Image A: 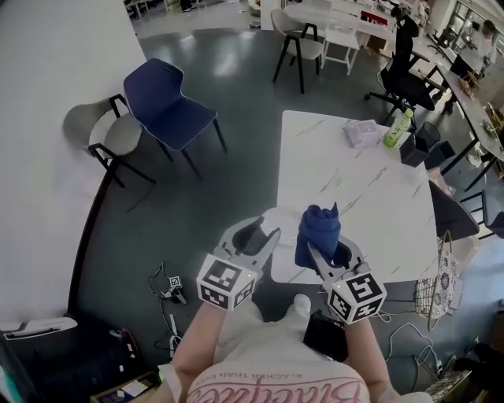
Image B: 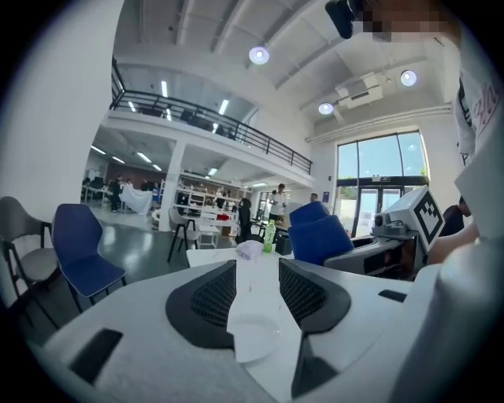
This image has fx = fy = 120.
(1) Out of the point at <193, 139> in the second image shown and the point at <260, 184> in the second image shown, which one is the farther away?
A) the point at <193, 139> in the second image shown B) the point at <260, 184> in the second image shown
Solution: B
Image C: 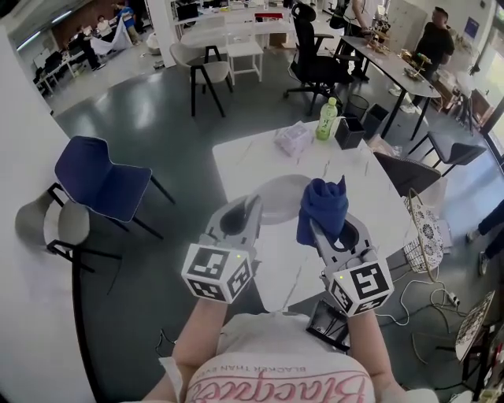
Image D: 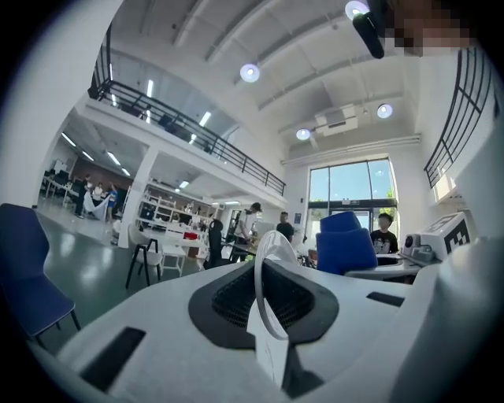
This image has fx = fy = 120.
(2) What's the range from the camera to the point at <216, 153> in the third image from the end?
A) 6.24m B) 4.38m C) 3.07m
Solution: C
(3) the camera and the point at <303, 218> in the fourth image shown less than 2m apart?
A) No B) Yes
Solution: A
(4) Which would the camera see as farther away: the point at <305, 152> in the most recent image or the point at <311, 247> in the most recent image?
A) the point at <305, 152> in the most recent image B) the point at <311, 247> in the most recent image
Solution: A
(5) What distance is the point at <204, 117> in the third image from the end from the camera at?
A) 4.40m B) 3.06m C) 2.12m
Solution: B
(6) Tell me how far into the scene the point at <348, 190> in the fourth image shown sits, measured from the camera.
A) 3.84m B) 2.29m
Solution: A
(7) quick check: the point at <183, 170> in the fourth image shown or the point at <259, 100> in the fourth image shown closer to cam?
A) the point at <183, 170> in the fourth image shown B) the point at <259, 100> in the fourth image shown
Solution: A
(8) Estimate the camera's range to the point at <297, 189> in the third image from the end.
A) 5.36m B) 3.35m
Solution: A
